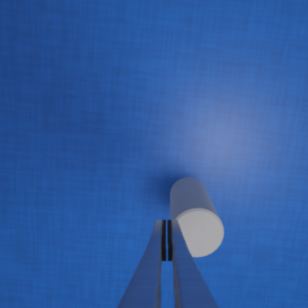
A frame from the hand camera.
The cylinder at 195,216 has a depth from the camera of 157 millimetres.
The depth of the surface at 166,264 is 253 millimetres.
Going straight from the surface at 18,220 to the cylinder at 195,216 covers 200 millimetres.
